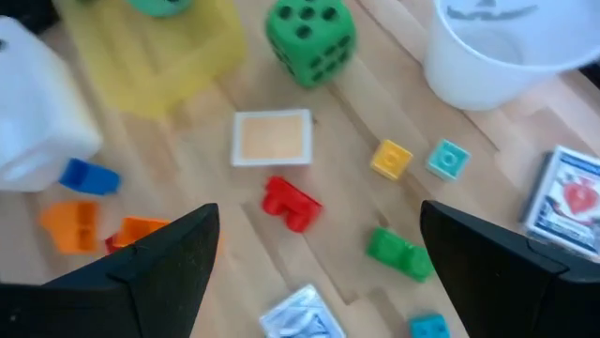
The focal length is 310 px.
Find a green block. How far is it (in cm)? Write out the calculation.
Pixel: (403, 256)
Endpoints: (394, 268), (408, 242)
Size in the image = √((408 − 394)² + (268 − 242)²) = 30 px
True size ≈ 2.9 cm
Distance = focal length × true size ÷ size in the image = 310 × 2.9 ÷ 30 = 30.0 cm
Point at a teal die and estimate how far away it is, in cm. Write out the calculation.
Pixel: (448, 159)
Endpoints: (438, 176), (456, 145)
Size in the image = √((456 − 438)² + (176 − 145)²) = 36 px
True size ≈ 3.7 cm
Distance = focal length × true size ÷ size in the image = 310 × 3.7 ÷ 36 = 31.9 cm
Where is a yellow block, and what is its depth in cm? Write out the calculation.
Pixel: (392, 156)
Endpoints: (376, 152), (404, 168)
Size in the image = √((404 − 376)² + (168 − 152)²) = 32 px
True size ≈ 3.3 cm
Distance = focal length × true size ÷ size in the image = 310 × 3.3 ÷ 32 = 32.0 cm
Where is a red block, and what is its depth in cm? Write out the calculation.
Pixel: (286, 202)
Endpoints: (266, 190), (312, 221)
Size in the image = √((312 − 266)² + (221 − 190)²) = 55 px
True size ≈ 5.9 cm
Distance = focal length × true size ÷ size in the image = 310 × 5.9 ÷ 55 = 33.3 cm
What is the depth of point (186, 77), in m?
0.368
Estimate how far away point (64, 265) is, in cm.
37.6
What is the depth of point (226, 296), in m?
0.340
